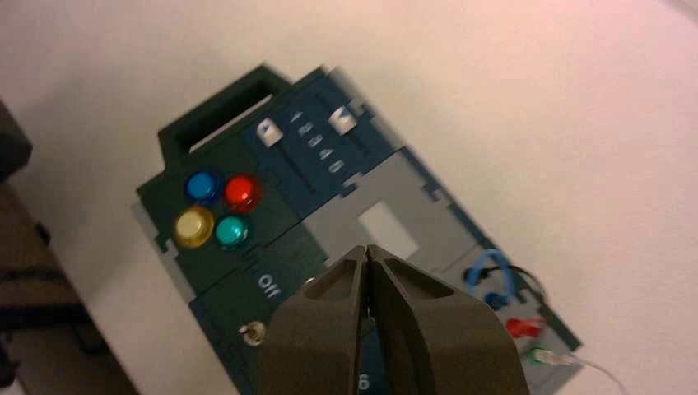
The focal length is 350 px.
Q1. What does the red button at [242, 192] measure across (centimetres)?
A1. 2.8

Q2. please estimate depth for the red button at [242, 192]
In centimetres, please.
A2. 28.2

